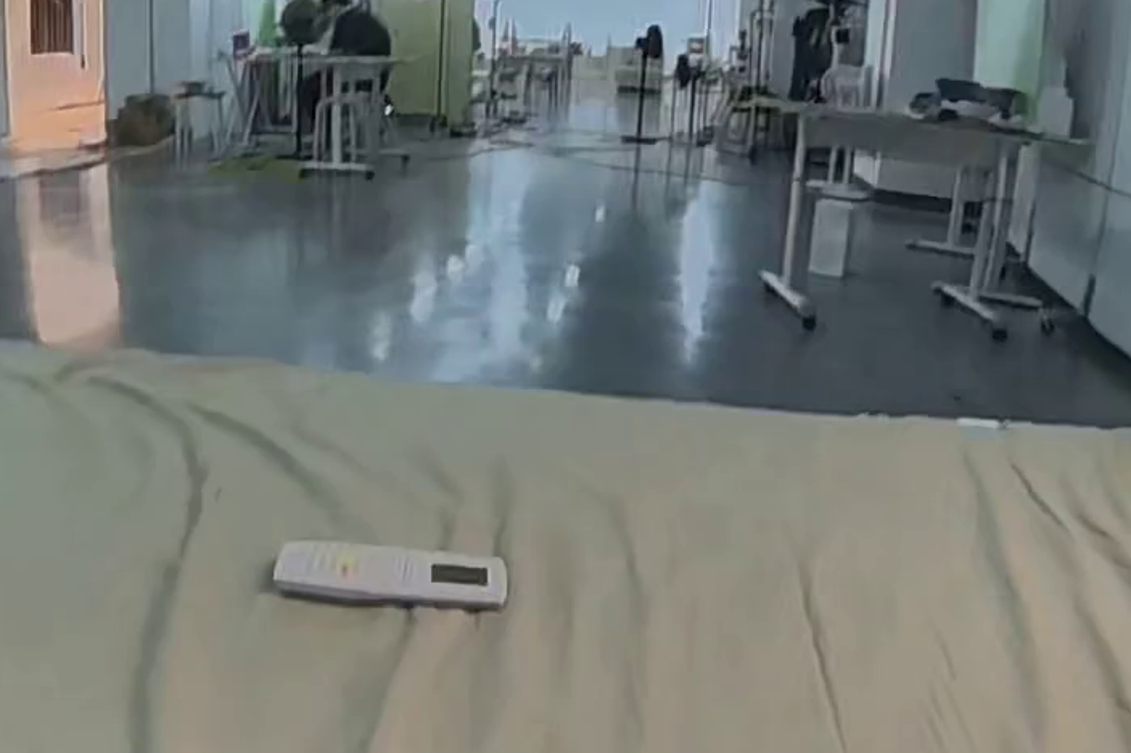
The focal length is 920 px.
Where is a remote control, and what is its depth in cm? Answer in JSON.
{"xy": [341, 573], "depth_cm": 61.1}
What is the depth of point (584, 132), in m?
6.587
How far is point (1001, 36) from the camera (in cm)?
345.2
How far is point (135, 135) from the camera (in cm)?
660.0
